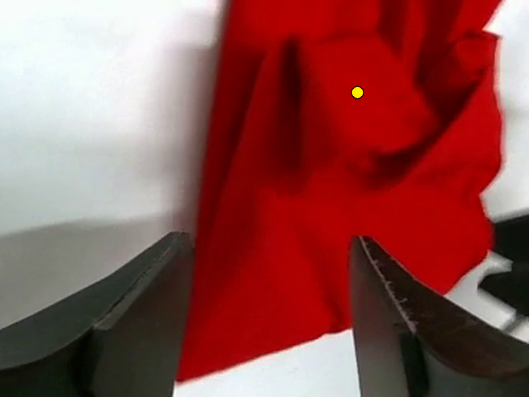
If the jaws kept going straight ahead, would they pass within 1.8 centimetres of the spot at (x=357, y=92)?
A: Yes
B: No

B

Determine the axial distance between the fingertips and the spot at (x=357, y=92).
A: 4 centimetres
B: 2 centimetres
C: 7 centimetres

C

